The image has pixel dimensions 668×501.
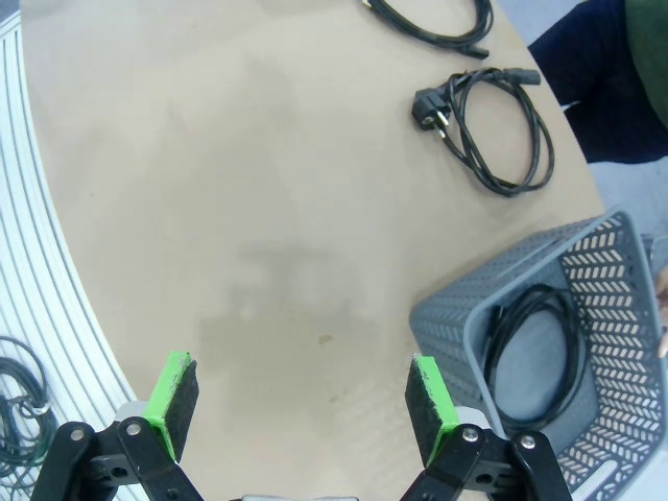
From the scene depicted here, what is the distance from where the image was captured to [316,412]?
0.341 m

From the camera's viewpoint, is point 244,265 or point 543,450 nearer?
point 543,450

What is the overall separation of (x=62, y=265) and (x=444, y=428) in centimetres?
53.5

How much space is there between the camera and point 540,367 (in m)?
0.384

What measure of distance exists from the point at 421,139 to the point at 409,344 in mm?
209

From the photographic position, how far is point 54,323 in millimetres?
427

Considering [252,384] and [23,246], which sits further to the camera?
[23,246]

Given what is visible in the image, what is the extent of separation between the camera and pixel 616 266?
314 mm

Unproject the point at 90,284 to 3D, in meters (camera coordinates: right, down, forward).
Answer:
(-0.233, 0.024, 0.310)

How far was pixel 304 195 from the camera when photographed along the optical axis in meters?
0.349

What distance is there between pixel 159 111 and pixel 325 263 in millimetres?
223

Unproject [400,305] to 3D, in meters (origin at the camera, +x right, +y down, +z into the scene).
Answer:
(0.064, 0.045, 0.361)

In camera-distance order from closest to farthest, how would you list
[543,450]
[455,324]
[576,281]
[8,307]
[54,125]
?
[543,450] → [455,324] → [54,125] → [576,281] → [8,307]

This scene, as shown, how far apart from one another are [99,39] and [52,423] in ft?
1.682

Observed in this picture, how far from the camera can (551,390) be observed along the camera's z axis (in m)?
0.387

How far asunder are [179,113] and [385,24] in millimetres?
248

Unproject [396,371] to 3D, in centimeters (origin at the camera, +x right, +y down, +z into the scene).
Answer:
(6.0, 10.9, 35.7)

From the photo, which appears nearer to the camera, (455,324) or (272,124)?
(455,324)

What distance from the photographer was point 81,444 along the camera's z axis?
0.238ft

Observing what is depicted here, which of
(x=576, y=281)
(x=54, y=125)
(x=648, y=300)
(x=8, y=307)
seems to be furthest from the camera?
(x=8, y=307)

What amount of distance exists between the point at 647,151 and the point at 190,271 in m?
0.838

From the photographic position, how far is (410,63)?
37.7cm

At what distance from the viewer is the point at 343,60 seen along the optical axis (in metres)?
0.363
